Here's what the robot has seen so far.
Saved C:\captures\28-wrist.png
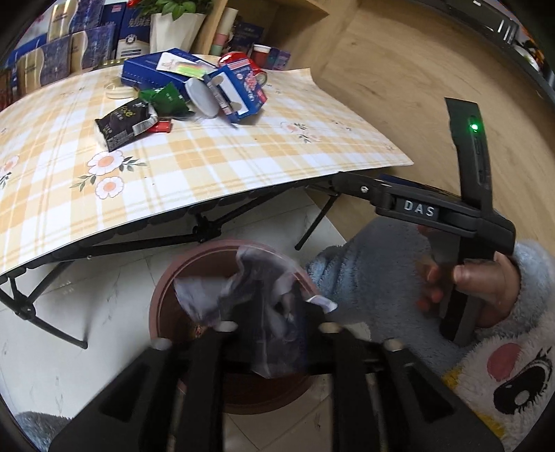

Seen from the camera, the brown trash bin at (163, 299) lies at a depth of 0.25 m.
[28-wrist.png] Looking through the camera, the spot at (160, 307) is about 0.24 m away.
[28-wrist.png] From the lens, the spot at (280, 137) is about 0.28 m away.
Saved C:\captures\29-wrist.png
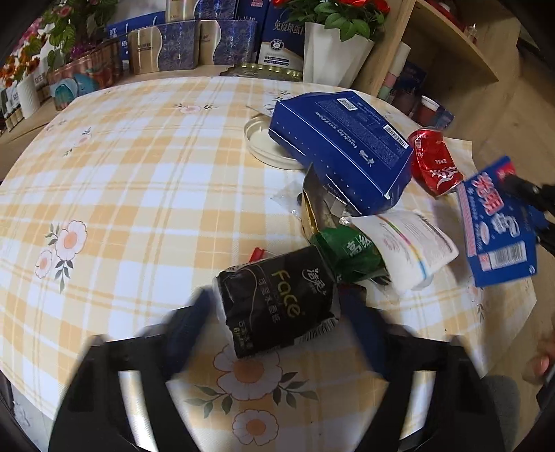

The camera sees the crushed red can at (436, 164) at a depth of 0.23 m.
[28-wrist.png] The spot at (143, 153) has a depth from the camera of 0.17 m.
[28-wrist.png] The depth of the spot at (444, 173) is 0.53 m.
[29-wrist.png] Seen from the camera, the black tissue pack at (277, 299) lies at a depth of 0.10 m.
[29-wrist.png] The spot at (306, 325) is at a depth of 0.10 m.
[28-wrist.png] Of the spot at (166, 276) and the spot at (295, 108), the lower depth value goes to the spot at (166, 276).
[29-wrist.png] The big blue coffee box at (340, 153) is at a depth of 0.14 m.
